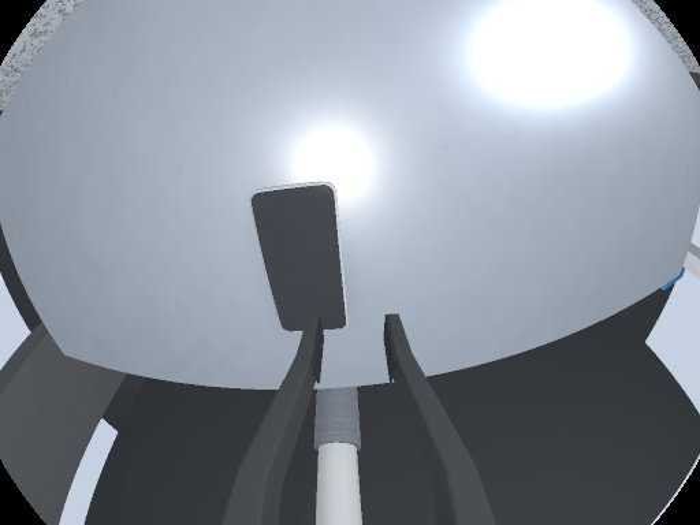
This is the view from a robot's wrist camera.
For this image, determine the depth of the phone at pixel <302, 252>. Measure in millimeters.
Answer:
Depth: 206 millimetres.
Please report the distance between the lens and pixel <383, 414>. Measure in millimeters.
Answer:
I'd estimate 555 millimetres.
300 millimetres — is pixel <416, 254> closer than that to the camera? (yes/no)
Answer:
Yes
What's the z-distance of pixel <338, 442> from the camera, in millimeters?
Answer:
Estimated at 365 millimetres.
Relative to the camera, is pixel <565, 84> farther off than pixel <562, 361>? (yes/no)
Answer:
No
